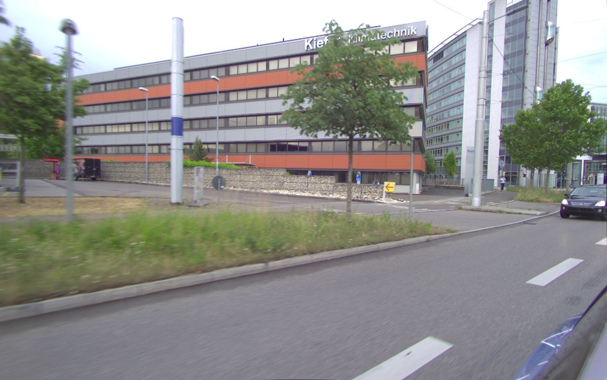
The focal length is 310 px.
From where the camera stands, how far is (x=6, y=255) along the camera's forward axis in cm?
456

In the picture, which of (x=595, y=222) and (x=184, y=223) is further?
(x=595, y=222)

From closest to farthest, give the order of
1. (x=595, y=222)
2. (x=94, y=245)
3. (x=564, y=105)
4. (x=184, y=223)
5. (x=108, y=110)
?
1. (x=94, y=245)
2. (x=184, y=223)
3. (x=595, y=222)
4. (x=564, y=105)
5. (x=108, y=110)

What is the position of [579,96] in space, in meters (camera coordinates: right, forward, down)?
(26.02, 29.14, -8.05)

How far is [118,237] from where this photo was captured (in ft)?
17.5

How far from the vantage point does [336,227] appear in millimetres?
8116

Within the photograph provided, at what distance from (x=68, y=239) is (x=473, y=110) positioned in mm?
90817

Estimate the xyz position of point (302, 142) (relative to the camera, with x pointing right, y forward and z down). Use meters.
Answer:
(0.46, 50.56, -6.71)

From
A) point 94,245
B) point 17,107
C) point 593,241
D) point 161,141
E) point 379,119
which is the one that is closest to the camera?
point 94,245

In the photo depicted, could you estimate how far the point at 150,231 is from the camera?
5.70m

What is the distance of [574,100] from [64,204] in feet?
125

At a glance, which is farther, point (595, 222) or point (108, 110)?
point (108, 110)

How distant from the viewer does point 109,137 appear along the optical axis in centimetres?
6083

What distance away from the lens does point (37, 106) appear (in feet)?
34.4

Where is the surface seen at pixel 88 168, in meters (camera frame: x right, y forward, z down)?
(-20.01, 29.83, -1.67)

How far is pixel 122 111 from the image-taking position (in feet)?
194

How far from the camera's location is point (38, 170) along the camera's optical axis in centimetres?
3429

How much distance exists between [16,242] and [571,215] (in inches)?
834

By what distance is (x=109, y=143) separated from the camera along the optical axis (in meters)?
61.0

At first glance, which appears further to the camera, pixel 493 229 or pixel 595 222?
pixel 595 222

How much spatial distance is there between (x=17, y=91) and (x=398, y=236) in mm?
11876

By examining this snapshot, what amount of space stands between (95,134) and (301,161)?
147ft

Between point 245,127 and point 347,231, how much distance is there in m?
43.0
